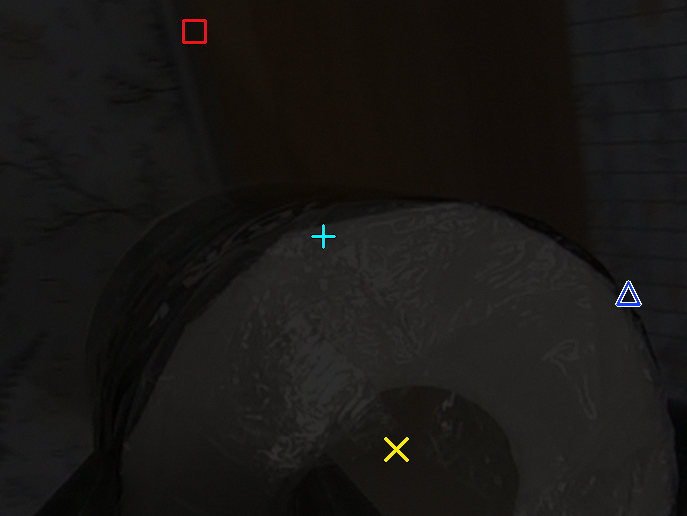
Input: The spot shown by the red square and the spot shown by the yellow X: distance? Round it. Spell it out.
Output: fifteen centimetres
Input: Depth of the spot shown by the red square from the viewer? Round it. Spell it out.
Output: twenty-five centimetres
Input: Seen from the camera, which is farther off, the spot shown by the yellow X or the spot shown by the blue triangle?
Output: the spot shown by the blue triangle
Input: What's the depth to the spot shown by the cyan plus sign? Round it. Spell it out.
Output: thirteen centimetres
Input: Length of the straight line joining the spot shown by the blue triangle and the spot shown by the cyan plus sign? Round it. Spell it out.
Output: thirty-seven centimetres
